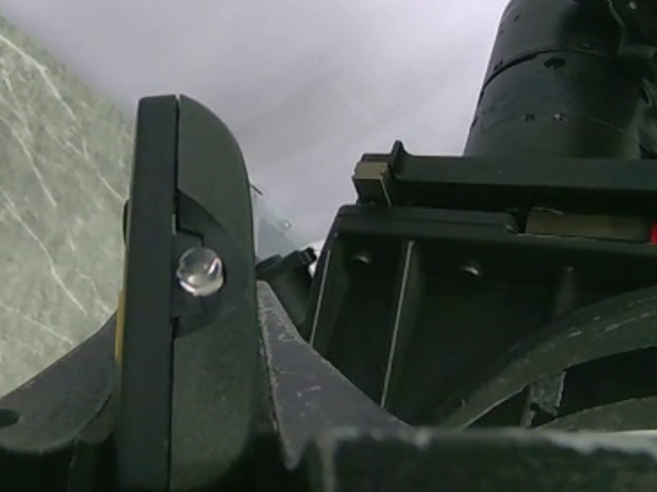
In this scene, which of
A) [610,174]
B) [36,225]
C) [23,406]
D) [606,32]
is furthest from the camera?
[36,225]

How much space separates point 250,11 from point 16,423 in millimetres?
700

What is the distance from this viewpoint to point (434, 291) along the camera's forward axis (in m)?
0.189

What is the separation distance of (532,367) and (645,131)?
89 mm

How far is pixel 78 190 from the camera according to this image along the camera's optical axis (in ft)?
2.026

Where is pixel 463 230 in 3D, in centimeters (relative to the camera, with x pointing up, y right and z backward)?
(0.4, 3.4, -18.1)

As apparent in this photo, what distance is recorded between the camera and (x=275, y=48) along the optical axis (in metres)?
0.744

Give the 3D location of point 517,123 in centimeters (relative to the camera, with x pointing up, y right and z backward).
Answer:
(3.7, 5.6, -21.3)

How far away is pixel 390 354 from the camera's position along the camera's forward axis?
179 mm

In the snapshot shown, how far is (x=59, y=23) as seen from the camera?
706mm

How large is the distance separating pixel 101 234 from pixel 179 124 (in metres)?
0.567

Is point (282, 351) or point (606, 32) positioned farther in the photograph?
point (606, 32)

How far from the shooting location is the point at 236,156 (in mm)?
79

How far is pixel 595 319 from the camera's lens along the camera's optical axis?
0.537ft

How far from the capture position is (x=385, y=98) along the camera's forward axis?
2.598 ft

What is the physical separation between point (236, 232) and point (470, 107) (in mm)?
768

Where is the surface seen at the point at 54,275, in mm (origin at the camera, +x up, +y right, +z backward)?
(-24, -222, -541)

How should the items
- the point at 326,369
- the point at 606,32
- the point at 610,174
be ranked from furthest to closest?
the point at 606,32 → the point at 610,174 → the point at 326,369

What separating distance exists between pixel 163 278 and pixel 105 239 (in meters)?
0.575

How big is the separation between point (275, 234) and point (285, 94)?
17.7cm

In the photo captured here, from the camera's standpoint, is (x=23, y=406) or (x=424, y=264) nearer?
(x=23, y=406)

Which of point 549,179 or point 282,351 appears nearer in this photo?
point 282,351

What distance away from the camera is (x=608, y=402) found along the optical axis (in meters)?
0.196
